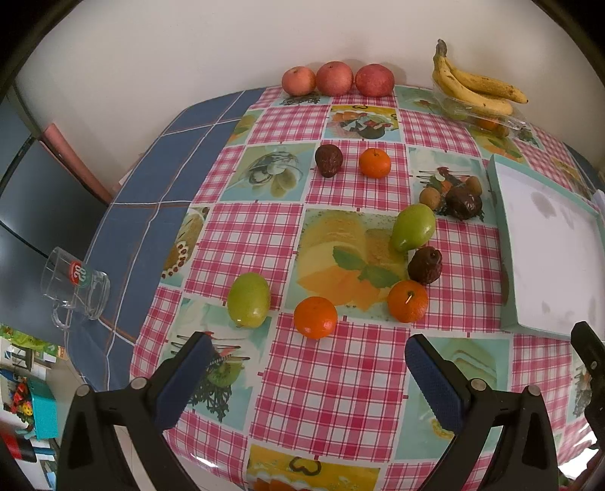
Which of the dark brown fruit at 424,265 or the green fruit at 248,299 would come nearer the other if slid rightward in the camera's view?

the green fruit

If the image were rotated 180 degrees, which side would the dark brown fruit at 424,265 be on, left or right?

left

